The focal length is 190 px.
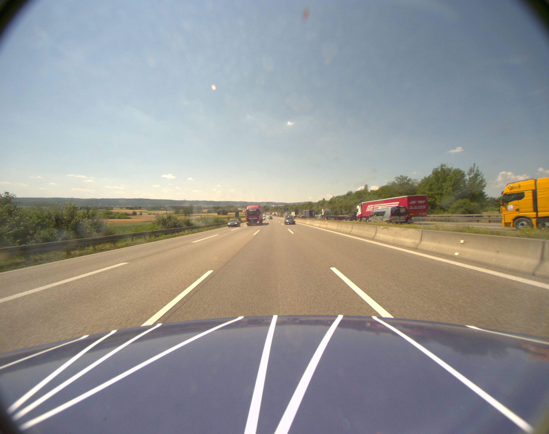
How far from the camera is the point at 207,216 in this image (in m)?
39.3

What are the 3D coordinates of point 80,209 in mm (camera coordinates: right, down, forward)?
(-13721, -689, 13582)

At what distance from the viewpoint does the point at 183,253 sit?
987 cm

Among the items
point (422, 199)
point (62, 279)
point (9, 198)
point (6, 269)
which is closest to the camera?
point (62, 279)

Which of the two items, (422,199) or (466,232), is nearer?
(466,232)

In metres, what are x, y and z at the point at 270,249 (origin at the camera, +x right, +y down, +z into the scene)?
(-0.25, 1.56, 9.79)

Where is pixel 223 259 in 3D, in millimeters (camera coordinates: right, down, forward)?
(-2164, 1660, 8034)

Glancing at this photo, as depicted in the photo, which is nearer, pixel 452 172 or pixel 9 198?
pixel 9 198

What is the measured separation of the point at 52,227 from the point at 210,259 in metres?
11.8

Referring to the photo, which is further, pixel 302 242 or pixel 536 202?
pixel 536 202

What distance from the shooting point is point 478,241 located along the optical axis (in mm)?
5653

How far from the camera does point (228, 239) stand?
15.4m

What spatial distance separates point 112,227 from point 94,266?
11.0 meters

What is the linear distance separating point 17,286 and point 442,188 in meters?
69.4

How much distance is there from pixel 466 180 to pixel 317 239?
56.7 meters

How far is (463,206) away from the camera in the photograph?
4157 centimetres

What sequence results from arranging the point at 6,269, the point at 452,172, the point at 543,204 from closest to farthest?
the point at 6,269 → the point at 543,204 → the point at 452,172

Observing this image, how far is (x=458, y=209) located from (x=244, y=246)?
5151 centimetres

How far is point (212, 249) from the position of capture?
35.0 feet

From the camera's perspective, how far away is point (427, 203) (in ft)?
83.3

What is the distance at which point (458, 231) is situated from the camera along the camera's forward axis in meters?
8.15

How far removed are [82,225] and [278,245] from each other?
1341 cm

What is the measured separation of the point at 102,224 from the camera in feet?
50.2
